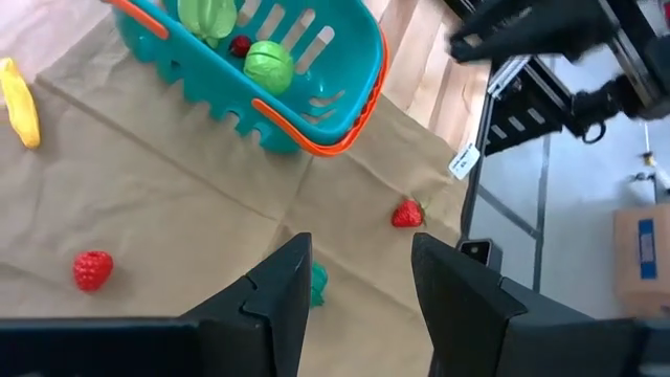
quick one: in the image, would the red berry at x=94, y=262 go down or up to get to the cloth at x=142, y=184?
Up.

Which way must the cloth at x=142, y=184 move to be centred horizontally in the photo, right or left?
Right.

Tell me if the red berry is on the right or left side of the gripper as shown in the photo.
Left.

